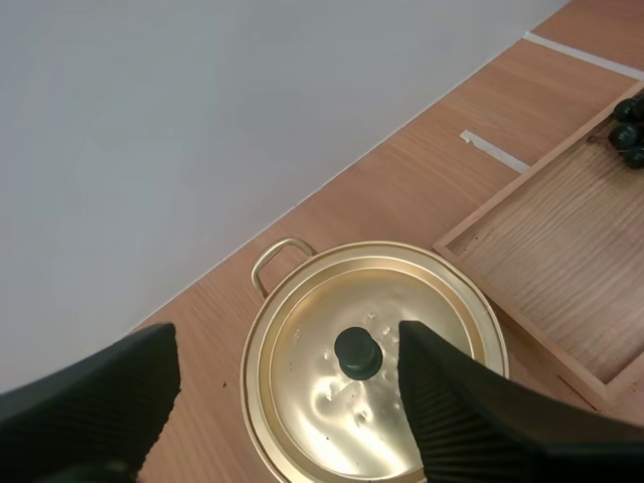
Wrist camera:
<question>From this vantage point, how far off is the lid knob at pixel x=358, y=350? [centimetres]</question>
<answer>Measured from the camera, the lid knob at pixel x=358, y=350 is 22.5 centimetres away.</answer>
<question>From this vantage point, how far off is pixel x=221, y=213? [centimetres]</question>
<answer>Measured from the camera, pixel x=221, y=213 is 37.6 centimetres away.</answer>
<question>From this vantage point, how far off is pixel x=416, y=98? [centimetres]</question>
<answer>Measured from the camera, pixel x=416, y=98 is 43.2 centimetres away.</answer>
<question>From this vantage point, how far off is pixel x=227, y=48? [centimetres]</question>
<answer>Measured from the camera, pixel x=227, y=48 is 28.1 centimetres away.</answer>
